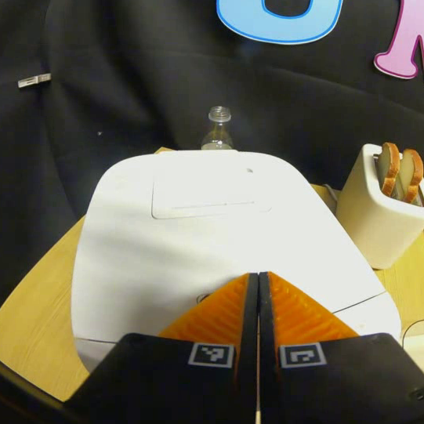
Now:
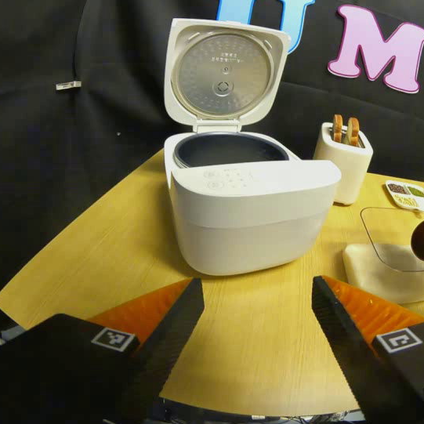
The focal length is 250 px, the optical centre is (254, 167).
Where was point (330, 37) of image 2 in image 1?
[379, 20]
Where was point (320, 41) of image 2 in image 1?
[366, 26]
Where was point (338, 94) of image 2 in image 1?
[384, 99]
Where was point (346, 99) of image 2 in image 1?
[394, 106]
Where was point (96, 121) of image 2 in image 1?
[70, 122]
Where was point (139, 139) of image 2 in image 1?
[122, 144]
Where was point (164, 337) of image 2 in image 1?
on the gripper
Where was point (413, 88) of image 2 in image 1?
out of view
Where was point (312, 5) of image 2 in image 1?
out of view
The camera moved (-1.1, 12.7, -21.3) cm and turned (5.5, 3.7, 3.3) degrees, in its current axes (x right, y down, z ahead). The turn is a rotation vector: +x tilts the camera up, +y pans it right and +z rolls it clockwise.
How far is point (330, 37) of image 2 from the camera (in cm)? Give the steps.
In image 1: (379, 20)
Lens distortion: too large to triangulate
Estimated depth ≈ 67.7 cm
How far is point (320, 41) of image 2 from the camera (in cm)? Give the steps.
In image 1: (366, 26)
Lens distortion: too large to triangulate
Estimated depth ≈ 68.7 cm
